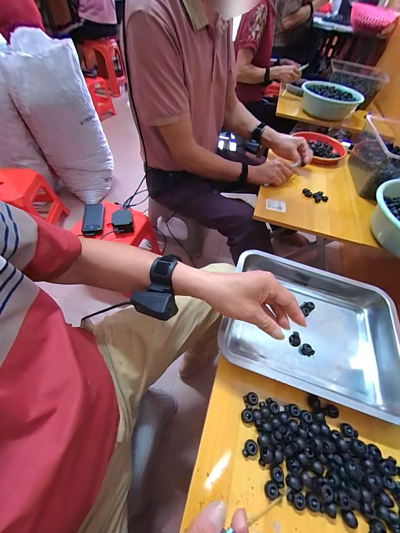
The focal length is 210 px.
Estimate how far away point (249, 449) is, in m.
0.293
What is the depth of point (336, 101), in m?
1.129
